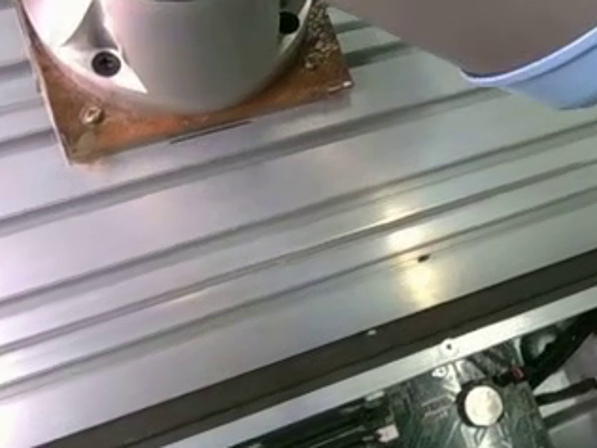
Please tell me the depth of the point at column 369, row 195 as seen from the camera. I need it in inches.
16.7 inches
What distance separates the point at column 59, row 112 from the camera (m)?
0.403 meters
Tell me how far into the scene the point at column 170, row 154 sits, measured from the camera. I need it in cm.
41.5 centimeters
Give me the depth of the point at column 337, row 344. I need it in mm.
223 millimeters
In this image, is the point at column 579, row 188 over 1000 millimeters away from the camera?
no
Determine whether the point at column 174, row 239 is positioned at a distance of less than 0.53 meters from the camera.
yes
